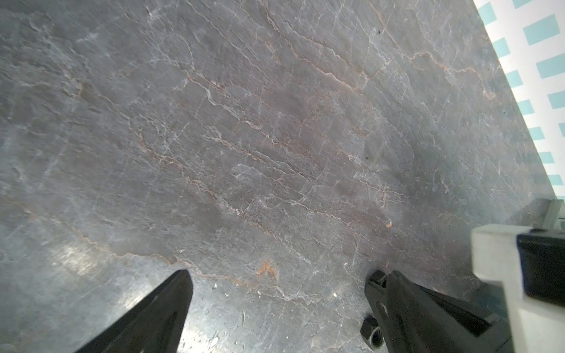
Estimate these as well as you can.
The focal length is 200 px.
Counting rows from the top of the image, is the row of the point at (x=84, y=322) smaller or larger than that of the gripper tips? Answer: larger
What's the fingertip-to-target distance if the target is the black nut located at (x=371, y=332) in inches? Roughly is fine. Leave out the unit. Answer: 6
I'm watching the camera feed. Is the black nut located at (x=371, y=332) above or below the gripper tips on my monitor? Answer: below
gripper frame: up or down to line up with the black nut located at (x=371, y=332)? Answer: down
